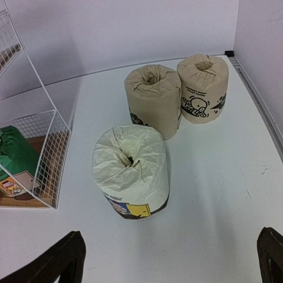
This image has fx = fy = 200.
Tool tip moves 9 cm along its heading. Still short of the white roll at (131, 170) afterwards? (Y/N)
Y
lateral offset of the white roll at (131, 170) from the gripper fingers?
My estimate is 4.8 cm to the left.
